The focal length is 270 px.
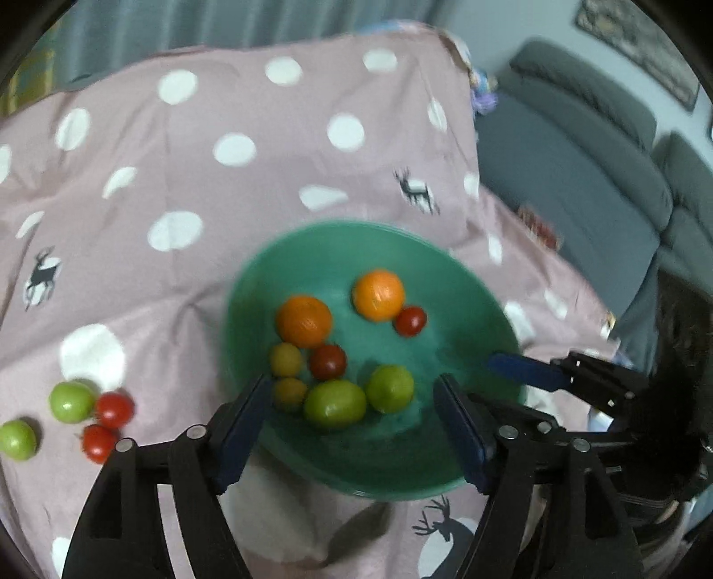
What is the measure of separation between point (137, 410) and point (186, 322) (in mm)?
82

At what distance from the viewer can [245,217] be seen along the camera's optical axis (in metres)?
0.302

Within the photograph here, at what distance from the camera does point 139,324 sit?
166 millimetres

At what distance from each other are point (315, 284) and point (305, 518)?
0.182 metres

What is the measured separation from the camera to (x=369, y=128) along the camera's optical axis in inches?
17.22

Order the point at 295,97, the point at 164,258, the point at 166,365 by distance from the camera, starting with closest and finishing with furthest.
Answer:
the point at 166,365, the point at 164,258, the point at 295,97

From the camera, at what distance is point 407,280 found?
25.7cm

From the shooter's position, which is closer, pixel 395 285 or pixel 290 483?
pixel 290 483

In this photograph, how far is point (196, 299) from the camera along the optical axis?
0.609 ft

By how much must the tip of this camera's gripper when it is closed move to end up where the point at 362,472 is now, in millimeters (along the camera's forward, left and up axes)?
(23, -6, -74)

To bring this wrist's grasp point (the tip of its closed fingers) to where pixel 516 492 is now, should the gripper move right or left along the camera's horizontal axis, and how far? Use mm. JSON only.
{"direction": "right", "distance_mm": 39}

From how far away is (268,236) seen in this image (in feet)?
0.961

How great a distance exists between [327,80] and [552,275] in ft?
1.976

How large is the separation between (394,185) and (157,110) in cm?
44.9

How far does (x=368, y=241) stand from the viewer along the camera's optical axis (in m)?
0.235

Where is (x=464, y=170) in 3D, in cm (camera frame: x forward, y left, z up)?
(51.7, -24.1, 29.3)

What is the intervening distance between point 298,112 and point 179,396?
1.552 feet

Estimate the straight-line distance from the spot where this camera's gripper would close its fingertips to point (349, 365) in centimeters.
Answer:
9.6

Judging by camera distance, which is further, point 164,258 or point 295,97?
point 295,97

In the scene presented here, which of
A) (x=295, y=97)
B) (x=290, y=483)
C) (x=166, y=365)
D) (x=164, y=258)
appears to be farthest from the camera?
(x=295, y=97)

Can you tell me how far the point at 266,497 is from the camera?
0.124m

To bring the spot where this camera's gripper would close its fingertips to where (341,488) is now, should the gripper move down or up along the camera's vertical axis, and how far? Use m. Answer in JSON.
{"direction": "down", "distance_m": 0.045}

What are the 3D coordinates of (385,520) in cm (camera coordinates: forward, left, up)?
(13.4, -2.0, -13.7)

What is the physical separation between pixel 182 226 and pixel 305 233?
17.6 centimetres

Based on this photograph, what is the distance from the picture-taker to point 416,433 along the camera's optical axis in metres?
0.197

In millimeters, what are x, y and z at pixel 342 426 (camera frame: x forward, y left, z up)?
(168, 7, -80)
